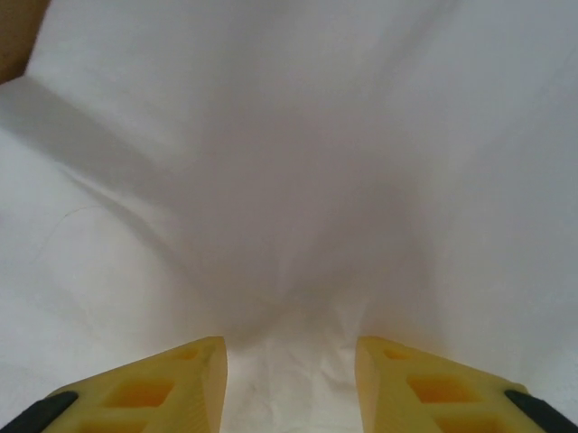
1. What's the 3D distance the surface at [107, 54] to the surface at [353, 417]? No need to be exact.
5 inches
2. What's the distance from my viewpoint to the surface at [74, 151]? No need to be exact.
4 inches
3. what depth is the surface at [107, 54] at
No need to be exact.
4 inches
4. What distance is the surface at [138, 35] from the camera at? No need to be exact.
4 inches
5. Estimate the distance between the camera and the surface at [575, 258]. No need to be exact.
3 inches
